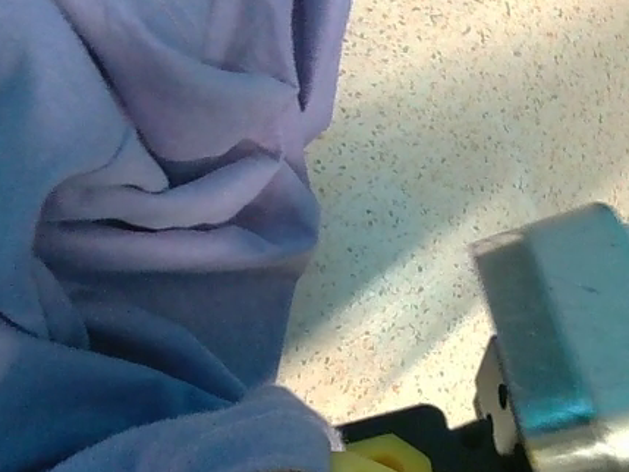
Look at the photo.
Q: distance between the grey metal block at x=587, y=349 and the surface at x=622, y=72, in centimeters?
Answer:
42.0 centimeters
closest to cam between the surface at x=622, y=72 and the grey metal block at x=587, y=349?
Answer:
The grey metal block at x=587, y=349
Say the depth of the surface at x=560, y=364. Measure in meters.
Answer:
0.074 meters
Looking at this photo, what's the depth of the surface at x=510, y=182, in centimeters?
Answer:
33.5 centimeters
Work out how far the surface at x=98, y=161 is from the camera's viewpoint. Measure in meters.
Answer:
0.120 meters
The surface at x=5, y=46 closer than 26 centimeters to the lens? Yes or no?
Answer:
Yes
